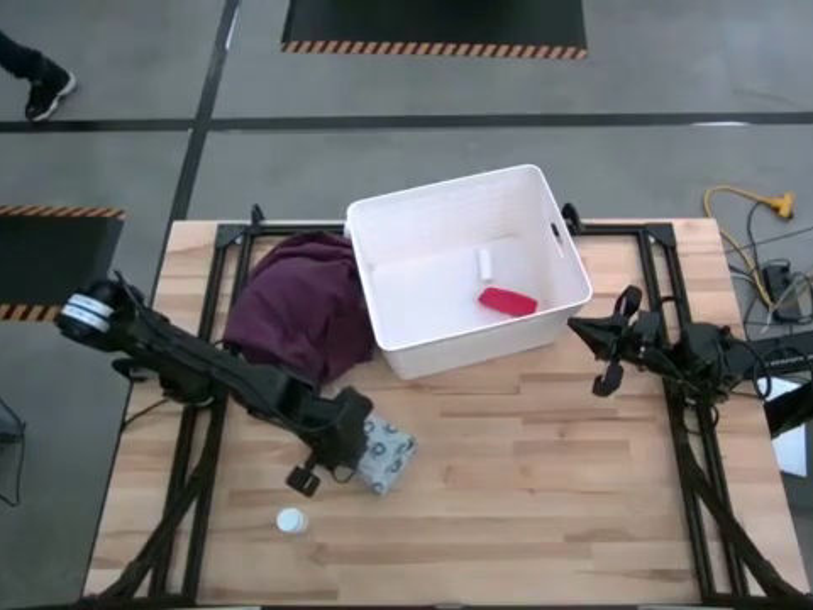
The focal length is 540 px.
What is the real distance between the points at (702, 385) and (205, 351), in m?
0.779
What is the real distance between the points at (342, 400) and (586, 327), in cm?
42.6
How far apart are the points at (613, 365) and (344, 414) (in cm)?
40.8
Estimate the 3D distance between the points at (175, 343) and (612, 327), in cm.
64.2
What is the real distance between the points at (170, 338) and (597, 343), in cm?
63.0
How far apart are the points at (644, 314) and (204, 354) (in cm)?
62.7
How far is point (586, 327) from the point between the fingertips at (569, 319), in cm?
3.1
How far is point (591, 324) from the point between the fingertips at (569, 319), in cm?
3.6
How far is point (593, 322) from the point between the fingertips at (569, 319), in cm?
3.7
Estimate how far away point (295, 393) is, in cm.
77.6
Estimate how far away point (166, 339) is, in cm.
68.0
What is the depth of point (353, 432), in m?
0.789
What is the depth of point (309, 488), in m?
0.845
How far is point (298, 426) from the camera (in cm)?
77.1
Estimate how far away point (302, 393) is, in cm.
79.1
